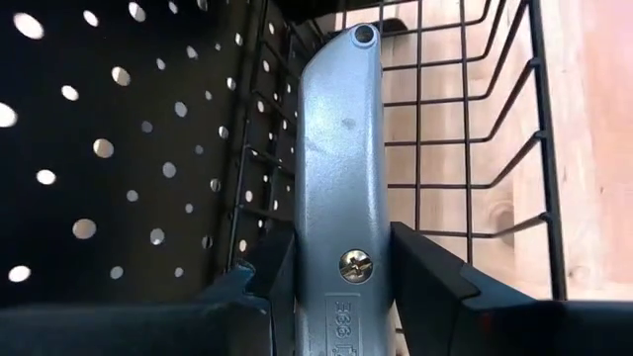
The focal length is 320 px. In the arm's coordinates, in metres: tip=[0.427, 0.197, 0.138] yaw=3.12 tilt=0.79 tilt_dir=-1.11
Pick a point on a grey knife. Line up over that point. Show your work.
Grey knife: pixel (334, 188)
Where the gripper would land: (348, 237)
Error right in the picture ≈ 0.009 m, after correcting for the viewing angle (in raw pixels, the point is left of the landing spot)
Error up in the picture ≈ 0.006 m
Picture right, in the arm's axes = (cos(yaw), sin(yaw)) = (cos(3.12), sin(3.12)) = (-1.000, 0.022)
Picture up, in the arm's axes = (-sin(yaw), cos(yaw)) = (-0.022, -1.000)
Move = error right · picture right + error up · picture up = 0.009 · (-1.000, 0.022) + 0.006 · (-0.022, -1.000) = (-0.009, -0.006) m
Target = tip + move = (0.427, 0.197) + (-0.009, -0.006) = (0.418, 0.191) m
Distance to move = √((-0.009)² + (-0.006)²) = 0.011 m
Lined up before the move (within 0.02 m)? 0.011 < 0.02, so yes
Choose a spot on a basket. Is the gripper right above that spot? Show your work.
Basket: pixel (475, 148)
Where the gripper would land: (348, 237)
Error right in the picture ≈ 0.048 m
Error up in the picture ≈ 0.078 m
Picture right, in the arm's axes = (cos(yaw), sin(yaw)) = (cos(3.12), sin(3.12)) = (-1.000, 0.022)
Picture up, in the arm's axes = (-sin(yaw), cos(yaw)) = (-0.022, -1.000)
Move = error right · picture right + error up · picture up = 0.048 · (-1.000, 0.022) + 0.078 · (-0.022, -1.000) = (-0.050, -0.077) m
Target = tip + move = (0.427, 0.197) + (-0.050, -0.077) = (0.377, 0.120) m
Distance to move = √((-0.050)² + (-0.077)²) = 0.092 m
Lined up (within 0.02 m)? 0.092 ≥ 0.02, so no
